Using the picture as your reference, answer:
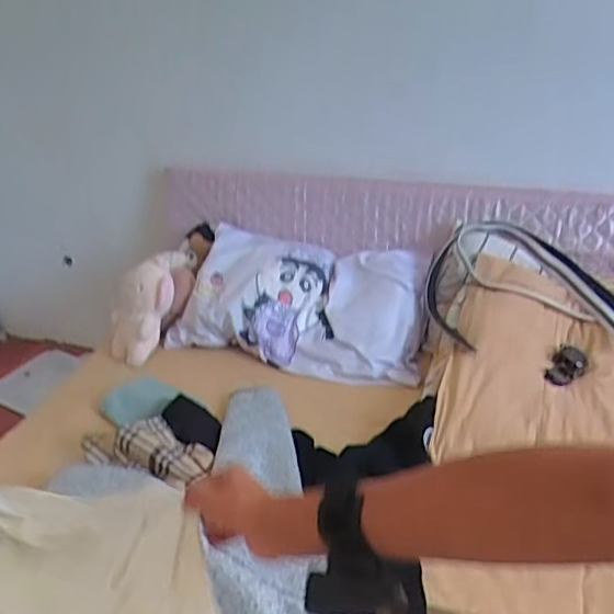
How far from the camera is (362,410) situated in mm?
1404

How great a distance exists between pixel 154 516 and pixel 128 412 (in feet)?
2.264

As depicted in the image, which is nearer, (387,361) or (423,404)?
(423,404)

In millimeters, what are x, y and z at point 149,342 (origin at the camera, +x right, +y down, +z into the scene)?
(-365, 83, 1458)

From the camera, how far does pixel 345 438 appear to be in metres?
1.424

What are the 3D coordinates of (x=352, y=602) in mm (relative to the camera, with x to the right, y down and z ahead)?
(32, 211, 448)

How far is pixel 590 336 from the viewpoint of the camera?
1278 millimetres

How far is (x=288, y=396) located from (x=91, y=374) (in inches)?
18.02

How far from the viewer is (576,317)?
1317 mm

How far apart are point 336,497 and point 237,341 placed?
1.038m

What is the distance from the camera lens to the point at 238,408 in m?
1.307

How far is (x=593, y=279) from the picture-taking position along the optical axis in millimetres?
1433

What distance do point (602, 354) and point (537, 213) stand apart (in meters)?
0.390

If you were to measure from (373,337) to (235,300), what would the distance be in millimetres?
332

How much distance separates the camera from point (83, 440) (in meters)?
1.196

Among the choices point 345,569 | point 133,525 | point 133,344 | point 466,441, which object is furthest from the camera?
point 133,344

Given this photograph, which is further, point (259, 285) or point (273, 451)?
point (259, 285)

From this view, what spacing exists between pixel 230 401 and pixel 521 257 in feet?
2.439

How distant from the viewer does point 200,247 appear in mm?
1608

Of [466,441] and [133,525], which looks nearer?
[133,525]

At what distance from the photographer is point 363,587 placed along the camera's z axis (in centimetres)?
45.1

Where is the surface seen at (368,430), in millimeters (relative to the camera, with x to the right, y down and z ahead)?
(139, 277, 1411)

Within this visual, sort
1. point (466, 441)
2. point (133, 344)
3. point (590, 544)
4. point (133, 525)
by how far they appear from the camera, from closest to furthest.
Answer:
point (590, 544), point (133, 525), point (466, 441), point (133, 344)
